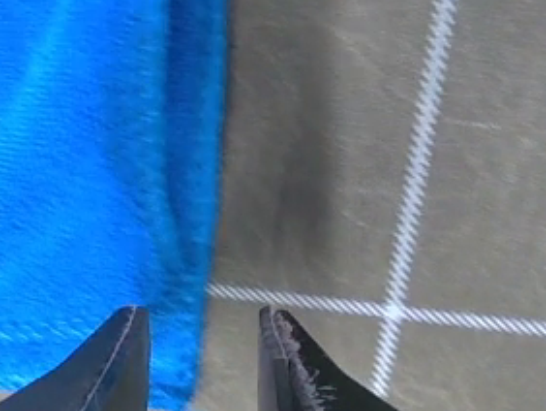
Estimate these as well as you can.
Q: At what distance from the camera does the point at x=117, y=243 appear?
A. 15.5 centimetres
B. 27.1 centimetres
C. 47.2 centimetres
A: A
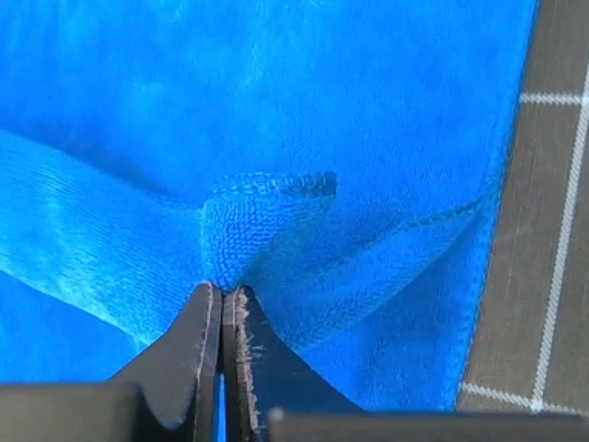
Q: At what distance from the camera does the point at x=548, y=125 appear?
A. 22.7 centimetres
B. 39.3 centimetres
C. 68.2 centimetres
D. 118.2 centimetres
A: A
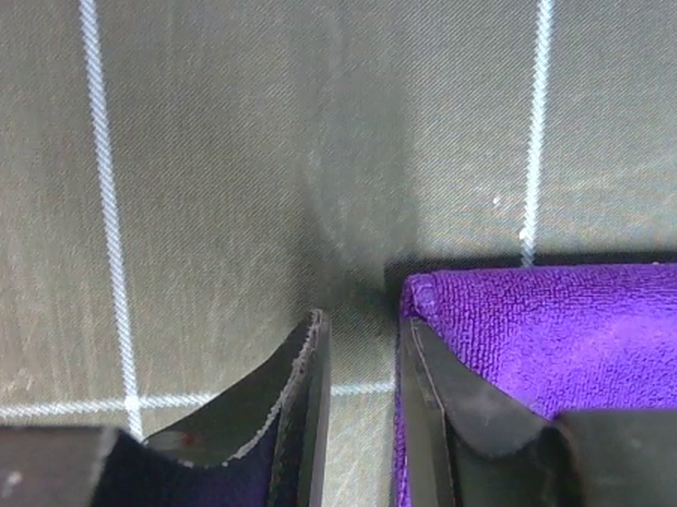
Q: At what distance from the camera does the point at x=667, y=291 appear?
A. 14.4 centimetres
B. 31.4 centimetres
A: A
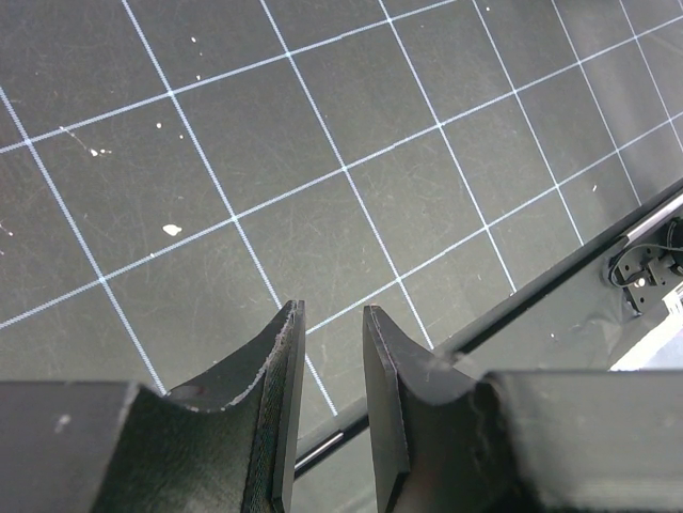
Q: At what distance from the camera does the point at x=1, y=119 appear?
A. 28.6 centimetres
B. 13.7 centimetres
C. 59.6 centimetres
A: A
